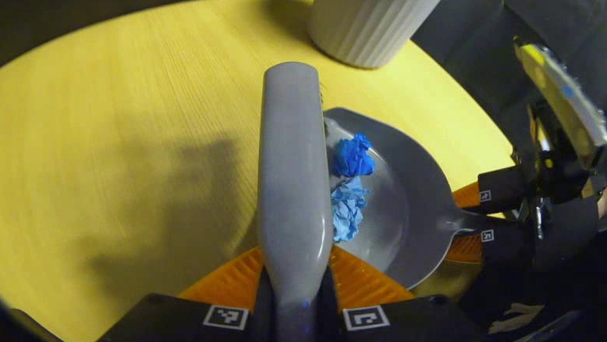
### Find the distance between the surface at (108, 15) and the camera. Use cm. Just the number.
25.0

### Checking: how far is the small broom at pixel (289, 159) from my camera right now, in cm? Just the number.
11.9

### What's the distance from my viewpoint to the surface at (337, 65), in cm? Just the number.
35.5

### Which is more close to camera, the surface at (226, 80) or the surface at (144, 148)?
surface at (144, 148)

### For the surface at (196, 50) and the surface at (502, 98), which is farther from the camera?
surface at (502, 98)

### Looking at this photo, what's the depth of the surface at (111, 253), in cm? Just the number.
17.8

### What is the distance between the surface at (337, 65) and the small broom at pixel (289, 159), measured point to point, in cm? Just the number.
30.2

